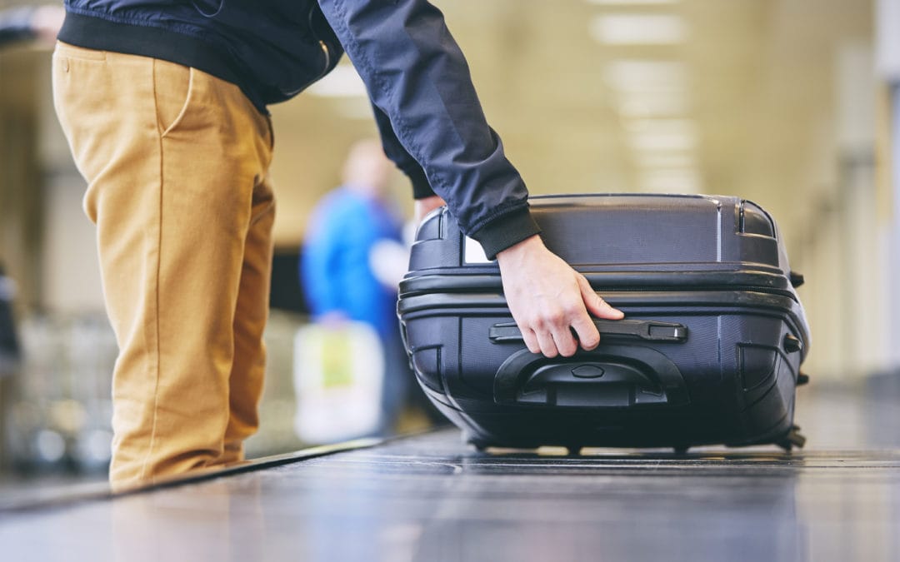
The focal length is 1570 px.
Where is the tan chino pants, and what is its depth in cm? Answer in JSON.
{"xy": [176, 251], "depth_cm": 215.9}
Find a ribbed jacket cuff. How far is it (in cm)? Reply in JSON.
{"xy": [506, 231], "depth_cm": 208.7}
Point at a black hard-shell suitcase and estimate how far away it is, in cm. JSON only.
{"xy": [642, 360], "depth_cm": 212.2}
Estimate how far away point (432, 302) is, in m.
2.21
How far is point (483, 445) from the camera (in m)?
2.46
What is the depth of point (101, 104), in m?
2.19
